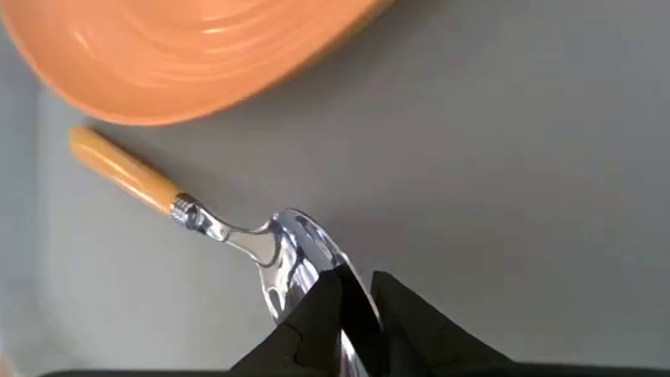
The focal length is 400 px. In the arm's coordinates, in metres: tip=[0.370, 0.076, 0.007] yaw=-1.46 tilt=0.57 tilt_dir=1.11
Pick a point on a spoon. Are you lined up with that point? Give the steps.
Spoon: at (292, 249)
Going straight down, the gripper lands at: (350, 291)
Offset right in the image ≈ -0.017 m
Offset up in the image ≈ 0.010 m
Image right, in the arm's axes = (cos(yaw), sin(yaw)) = (cos(-1.46), sin(-1.46)) = (0.111, -0.994)
Image up, in the arm's axes = (-sin(yaw), cos(yaw)) = (0.994, 0.111)
Move = offset right × image right + offset up × image up = -0.017 × (0.111, -0.994) + 0.010 × (0.994, 0.111) = (0.008, 0.018) m
New position = tip + move = (0.370, 0.076) + (0.008, 0.018) = (0.378, 0.094) m
Distance to move = √(0.008² + 0.018²) = 0.01970 m
Lined up (within 0.02 m)? 0.01970 < 0.02, so yes
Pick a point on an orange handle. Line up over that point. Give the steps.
Orange handle: at (93, 151)
Going straight down, the gripper lands at: (350, 291)
Offset right in the image ≈ -0.122 m
Offset up in the image ≈ 0.045 m
Image right, in the arm's axes = (cos(yaw), sin(yaw)) = (cos(-1.46), sin(-1.46)) = (0.111, -0.994)
Image up, in the arm's axes = (-sin(yaw), cos(yaw)) = (0.994, 0.111)
Move = offset right × image right + offset up × image up = -0.122 × (0.111, -0.994) + 0.045 × (0.994, 0.111) = (0.031, 0.126) m
New position = tip + move = (0.370, 0.076) + (0.031, 0.126) = (0.401, 0.202) m
Distance to move = √(0.031² + 0.126²) = 0.130 m
Already lined up (within 0.02 m)? 0.130 ≥ 0.02, so no
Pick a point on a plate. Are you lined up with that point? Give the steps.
Plate: at (167, 44)
Going straight down, the gripper lands at: (350, 291)
Offset right in the image ≈ -0.078 m
Offset up in the image ≈ 0.082 m
Image right, in the arm's axes = (cos(yaw), sin(yaw)) = (cos(-1.46), sin(-1.46)) = (0.111, -0.994)
Image up, in the arm's axes = (-sin(yaw), cos(yaw)) = (0.994, 0.111)
Move = offset right × image right + offset up × image up = -0.078 × (0.111, -0.994) + 0.082 × (0.994, 0.111) = (0.073, 0.087) m
New position = tip + move = (0.370, 0.076) + (0.073, 0.087) = (0.443, 0.163) m
Distance to move = √(0.073² + 0.087²) = 0.114 m
Lined up (within 0.02 m)? 0.114 ≥ 0.02, so no
